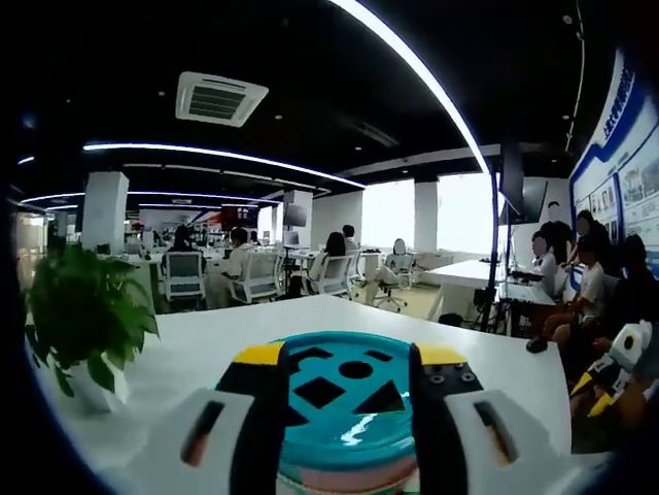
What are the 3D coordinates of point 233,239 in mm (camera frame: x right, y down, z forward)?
(-1389, -136, 2458)

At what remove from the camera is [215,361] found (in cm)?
43.6

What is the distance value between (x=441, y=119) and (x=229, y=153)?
3.54 meters

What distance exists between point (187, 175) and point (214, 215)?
1.35 metres

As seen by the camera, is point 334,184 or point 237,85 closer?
point 237,85

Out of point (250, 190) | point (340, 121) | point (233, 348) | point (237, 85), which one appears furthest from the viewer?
point (250, 190)

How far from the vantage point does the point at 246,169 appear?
4.61 meters

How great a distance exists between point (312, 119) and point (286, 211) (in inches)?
58.31

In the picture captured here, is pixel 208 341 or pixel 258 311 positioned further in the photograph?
pixel 258 311

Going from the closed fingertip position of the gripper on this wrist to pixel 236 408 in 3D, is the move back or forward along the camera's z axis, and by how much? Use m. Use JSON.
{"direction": "back", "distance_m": 0.075}

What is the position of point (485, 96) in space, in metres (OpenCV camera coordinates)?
(1.688, -1.841, 1.669)

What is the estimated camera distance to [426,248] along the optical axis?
4.74 metres

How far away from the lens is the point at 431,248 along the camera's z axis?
4671 millimetres

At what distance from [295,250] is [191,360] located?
3.33 m

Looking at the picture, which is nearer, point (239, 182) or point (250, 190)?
point (239, 182)

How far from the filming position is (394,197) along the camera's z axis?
5.22 m

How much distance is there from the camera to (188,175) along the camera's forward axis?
4220 mm

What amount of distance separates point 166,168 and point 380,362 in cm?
570.7

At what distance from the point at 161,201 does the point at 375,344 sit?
6.57 meters

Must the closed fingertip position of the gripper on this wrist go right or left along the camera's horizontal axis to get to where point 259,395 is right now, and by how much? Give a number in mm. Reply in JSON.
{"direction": "left", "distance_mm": 27}

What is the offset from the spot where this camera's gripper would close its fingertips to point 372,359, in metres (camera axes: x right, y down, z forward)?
(0.033, 0.068, 0.089)

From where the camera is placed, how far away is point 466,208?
13.629 ft

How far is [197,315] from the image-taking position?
0.70 metres

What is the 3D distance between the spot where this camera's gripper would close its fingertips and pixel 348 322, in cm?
71.3

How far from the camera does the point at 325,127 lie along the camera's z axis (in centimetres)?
299.2

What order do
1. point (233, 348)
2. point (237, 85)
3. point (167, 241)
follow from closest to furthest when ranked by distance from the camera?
point (233, 348), point (237, 85), point (167, 241)

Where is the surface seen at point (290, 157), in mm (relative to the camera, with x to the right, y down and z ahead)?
(-1111, -1940, 4124)
